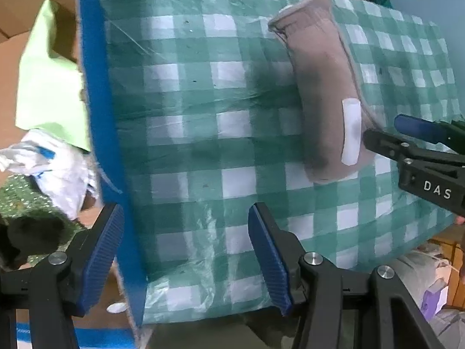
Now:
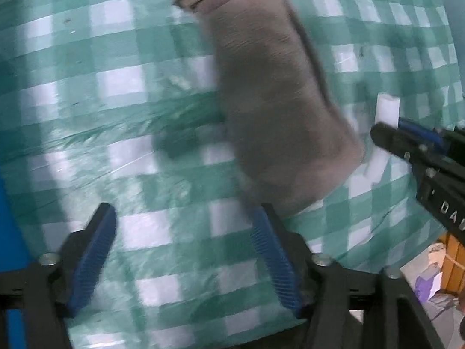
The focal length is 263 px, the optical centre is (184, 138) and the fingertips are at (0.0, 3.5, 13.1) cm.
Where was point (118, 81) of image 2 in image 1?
[225, 70]
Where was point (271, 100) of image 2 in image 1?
[331, 98]
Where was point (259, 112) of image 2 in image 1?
[323, 105]
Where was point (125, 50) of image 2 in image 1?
[230, 50]
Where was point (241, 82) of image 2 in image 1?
[311, 83]
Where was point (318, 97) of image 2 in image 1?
[357, 99]
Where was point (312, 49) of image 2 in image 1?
[352, 66]
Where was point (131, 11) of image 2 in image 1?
[234, 24]
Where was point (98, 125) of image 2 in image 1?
[210, 98]
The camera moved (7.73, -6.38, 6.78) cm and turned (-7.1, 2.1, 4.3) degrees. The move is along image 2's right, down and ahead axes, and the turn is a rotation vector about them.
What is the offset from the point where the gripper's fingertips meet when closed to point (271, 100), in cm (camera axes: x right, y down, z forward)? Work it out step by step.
Match in image 1: (331, 98)
Lens distortion: too large to triangulate
Estimated depth ≈ 14.6 cm
Right of the camera ≈ 5.1 cm
Down from the camera ≈ -2.2 cm
Offset = (right, down, depth) - fingertips = (5.1, -2.2, 14.6) - (0.0, 3.5, 13.1) = (5.1, -5.7, 1.5) cm
Is that point where the fingertips would close? no
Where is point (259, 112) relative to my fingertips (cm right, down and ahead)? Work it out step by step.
Match in image 1: (323, 105)
Lens distortion: too large to triangulate
Estimated depth ≈ 15.0 cm
Right of the camera ≈ 4.5 cm
Down from the camera ≈ -1.5 cm
Offset = (right, down, depth) - fingertips = (4.5, -1.5, 15.0) - (0.0, 3.5, 13.1) = (4.5, -5.0, 1.9) cm
Is that point where the fingertips would close? no
